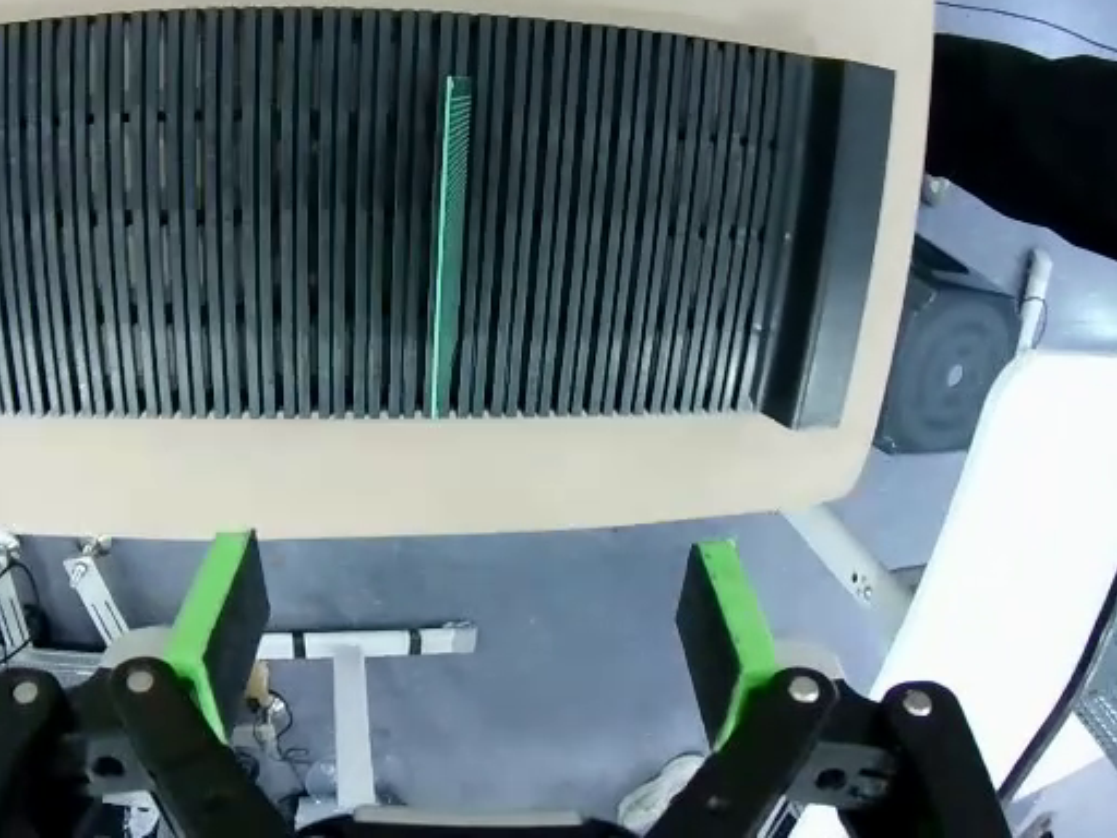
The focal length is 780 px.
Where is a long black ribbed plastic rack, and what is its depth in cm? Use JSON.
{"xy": [138, 214], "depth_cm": 30.9}
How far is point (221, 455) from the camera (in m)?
0.37
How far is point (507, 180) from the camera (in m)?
0.33
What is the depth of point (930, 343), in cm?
100.2
